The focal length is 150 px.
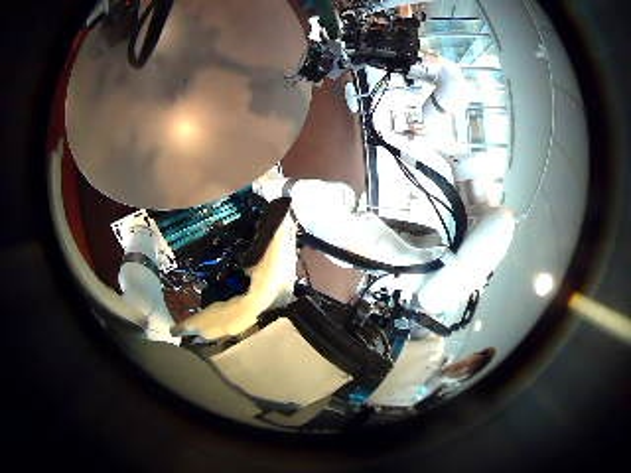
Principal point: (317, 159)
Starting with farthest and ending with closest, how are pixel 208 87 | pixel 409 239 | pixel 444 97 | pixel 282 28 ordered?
pixel 409 239 > pixel 282 28 > pixel 208 87 > pixel 444 97

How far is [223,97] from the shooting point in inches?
12.91

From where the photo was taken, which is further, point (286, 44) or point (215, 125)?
point (286, 44)

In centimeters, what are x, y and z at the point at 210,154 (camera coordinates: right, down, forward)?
(-26.0, -1.3, 31.1)

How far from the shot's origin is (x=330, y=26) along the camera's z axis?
229 millimetres

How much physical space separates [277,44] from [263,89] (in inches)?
8.01

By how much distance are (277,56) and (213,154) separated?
39.4 cm

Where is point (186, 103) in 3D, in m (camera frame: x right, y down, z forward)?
(-0.301, -0.130, 0.255)

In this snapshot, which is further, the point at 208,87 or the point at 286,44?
the point at 286,44

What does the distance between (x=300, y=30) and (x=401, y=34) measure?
1.796ft

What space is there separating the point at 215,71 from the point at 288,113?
27.2 centimetres

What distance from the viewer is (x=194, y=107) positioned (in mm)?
271

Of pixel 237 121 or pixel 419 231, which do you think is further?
pixel 419 231

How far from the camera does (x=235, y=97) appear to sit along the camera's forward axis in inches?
13.96

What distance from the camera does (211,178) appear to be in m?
0.315

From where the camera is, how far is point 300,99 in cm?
55.6

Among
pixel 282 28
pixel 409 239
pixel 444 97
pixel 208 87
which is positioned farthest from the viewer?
pixel 409 239

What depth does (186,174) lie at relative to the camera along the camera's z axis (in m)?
0.264

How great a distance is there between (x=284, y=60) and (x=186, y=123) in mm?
402

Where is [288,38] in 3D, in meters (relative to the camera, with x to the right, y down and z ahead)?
(-0.116, -0.487, 0.484)

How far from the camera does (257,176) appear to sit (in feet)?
1.372

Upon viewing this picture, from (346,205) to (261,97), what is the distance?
0.390 metres

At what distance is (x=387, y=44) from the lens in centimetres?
20.9
